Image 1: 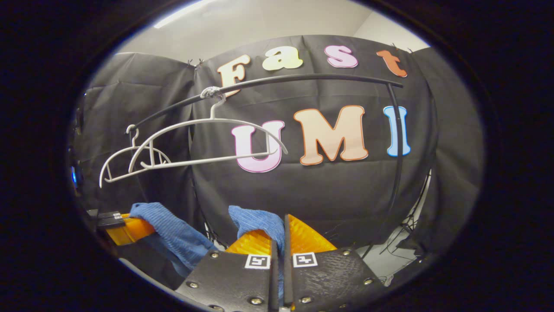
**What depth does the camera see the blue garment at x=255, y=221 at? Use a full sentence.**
Seen from the camera, the blue garment at x=255, y=221 lies at a depth of 0.116 metres.

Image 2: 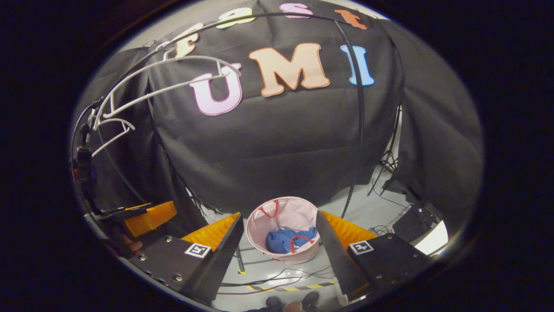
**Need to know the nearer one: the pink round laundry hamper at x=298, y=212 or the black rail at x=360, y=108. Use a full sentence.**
Of the pink round laundry hamper at x=298, y=212 and the black rail at x=360, y=108, nearest the camera position is the black rail.

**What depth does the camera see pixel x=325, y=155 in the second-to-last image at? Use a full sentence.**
The distance between the lens and pixel x=325, y=155 in the second-to-last image is 0.654 metres.

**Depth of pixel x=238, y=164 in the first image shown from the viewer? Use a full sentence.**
The camera is separated from pixel x=238, y=164 in the first image shown by 0.778 metres.

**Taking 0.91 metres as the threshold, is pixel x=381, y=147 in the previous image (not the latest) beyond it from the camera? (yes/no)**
No

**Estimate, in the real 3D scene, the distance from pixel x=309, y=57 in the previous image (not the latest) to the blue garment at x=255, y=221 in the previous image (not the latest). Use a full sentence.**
Pixel x=309, y=57 in the previous image (not the latest) and the blue garment at x=255, y=221 in the previous image (not the latest) sit about 0.902 metres from each other.

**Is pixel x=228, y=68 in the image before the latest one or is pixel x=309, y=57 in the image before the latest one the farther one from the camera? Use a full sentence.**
For pixel x=228, y=68 in the image before the latest one versus pixel x=309, y=57 in the image before the latest one, the deeper object is pixel x=228, y=68 in the image before the latest one.

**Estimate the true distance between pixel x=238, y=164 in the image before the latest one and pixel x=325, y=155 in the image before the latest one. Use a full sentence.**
Measured point to point, pixel x=238, y=164 in the image before the latest one and pixel x=325, y=155 in the image before the latest one are 0.484 metres apart.

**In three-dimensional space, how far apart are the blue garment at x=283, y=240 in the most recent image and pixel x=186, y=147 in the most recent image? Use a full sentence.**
The blue garment at x=283, y=240 in the most recent image and pixel x=186, y=147 in the most recent image are 0.932 metres apart.

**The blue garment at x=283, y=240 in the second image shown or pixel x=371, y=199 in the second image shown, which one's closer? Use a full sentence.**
Comparing pixel x=371, y=199 in the second image shown with the blue garment at x=283, y=240 in the second image shown, the nearer to the camera is the blue garment at x=283, y=240 in the second image shown.

